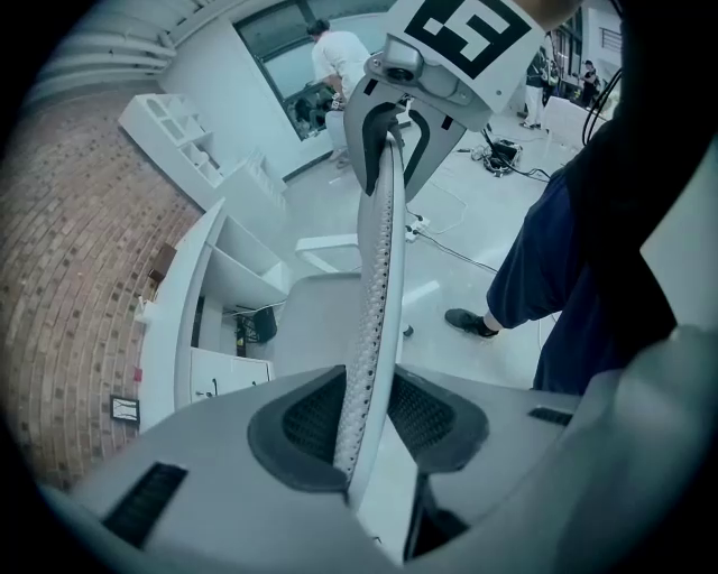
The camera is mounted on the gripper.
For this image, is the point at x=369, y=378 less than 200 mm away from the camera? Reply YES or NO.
YES
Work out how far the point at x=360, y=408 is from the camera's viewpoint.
About 74 mm
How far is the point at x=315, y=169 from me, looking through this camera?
About 2144 mm
